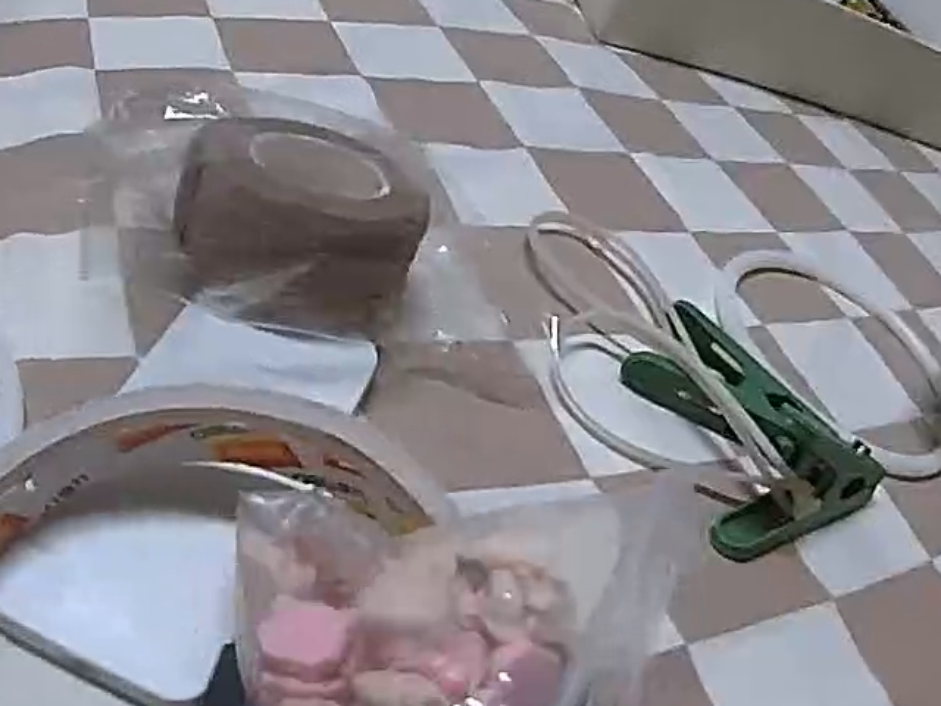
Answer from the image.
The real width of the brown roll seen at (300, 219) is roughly 5 centimetres.
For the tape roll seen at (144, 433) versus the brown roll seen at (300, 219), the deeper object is the brown roll.
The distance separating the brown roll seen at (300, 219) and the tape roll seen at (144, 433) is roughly 5 centimetres.
